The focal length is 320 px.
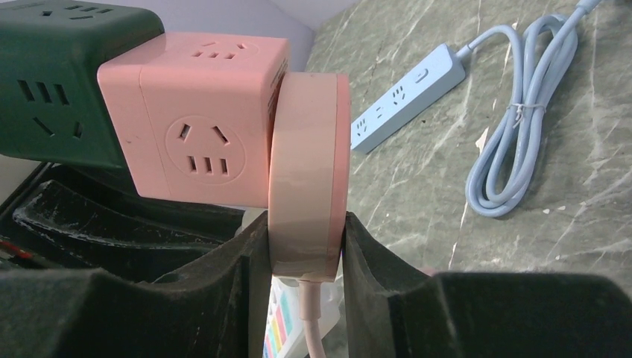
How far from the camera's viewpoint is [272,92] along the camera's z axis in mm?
126

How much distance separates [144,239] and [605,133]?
0.316m

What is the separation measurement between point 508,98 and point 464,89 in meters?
0.056

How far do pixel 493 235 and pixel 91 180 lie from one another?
0.298m

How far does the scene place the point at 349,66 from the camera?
0.581m

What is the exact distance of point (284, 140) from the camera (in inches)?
4.89

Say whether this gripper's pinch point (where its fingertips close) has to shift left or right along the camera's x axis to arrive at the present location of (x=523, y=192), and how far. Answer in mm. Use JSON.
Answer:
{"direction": "right", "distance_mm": 167}

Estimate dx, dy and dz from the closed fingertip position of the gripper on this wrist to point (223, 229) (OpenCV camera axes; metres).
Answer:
(-0.055, 0.013, 0.048)

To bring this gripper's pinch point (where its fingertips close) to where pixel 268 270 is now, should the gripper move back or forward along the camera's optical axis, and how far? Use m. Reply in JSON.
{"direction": "back", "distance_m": 0.023}

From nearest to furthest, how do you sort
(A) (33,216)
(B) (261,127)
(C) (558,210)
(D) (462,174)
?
(B) (261,127), (A) (33,216), (C) (558,210), (D) (462,174)

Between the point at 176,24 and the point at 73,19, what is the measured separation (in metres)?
0.616

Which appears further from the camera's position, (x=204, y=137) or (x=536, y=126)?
(x=536, y=126)

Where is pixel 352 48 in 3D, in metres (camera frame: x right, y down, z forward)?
(0.055, -0.236, 0.590)

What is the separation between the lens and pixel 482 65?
338 mm

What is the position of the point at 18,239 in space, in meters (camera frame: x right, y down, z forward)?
(-0.148, 0.030, 0.156)

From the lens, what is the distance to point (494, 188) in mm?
273

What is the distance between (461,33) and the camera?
375mm

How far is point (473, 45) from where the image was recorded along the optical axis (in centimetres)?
33.6

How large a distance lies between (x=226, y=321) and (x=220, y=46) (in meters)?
0.110

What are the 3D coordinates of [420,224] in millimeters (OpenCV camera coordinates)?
(106, 50, 347)

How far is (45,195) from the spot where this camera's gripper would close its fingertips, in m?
0.135

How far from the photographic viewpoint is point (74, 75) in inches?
4.36

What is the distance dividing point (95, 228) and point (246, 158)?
4.12 inches

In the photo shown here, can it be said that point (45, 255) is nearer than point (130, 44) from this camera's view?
No

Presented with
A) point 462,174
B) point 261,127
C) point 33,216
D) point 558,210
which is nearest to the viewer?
point 261,127

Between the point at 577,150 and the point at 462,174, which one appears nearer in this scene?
the point at 577,150

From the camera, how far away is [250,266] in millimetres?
93
